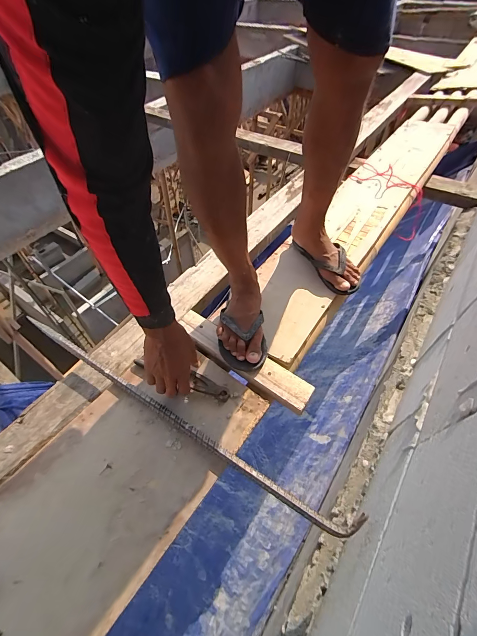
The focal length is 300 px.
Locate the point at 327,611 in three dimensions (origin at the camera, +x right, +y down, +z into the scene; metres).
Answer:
(0.139, 0.456, 0.461)

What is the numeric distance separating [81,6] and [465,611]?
46.3 centimetres

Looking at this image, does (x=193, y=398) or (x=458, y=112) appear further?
(x=458, y=112)

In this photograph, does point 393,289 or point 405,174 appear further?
point 393,289

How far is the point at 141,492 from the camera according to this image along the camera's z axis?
507 millimetres

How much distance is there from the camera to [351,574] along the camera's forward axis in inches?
17.56

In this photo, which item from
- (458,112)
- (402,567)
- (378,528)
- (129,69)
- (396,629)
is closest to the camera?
(129,69)

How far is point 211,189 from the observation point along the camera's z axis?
47.3 centimetres

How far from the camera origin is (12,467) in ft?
1.802

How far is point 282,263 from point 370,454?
1.680 feet

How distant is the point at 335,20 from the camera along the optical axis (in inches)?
16.18

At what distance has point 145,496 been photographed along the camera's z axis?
503 millimetres

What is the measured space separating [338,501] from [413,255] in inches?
57.53

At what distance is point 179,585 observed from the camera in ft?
3.266

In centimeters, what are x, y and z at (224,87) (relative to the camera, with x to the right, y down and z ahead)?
(-1.8, -28.4, 36.4)

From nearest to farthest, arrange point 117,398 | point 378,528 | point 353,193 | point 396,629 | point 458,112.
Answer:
point 396,629
point 378,528
point 117,398
point 353,193
point 458,112

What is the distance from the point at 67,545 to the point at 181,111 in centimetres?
65.1

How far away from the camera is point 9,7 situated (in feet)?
0.533

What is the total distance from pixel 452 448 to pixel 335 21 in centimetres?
58.6

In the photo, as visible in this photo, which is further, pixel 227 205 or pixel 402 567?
pixel 227 205

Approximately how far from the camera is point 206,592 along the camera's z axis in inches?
36.11

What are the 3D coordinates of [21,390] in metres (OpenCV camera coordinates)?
(-1.677, 0.560, 2.268)

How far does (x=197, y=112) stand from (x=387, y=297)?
4.594ft
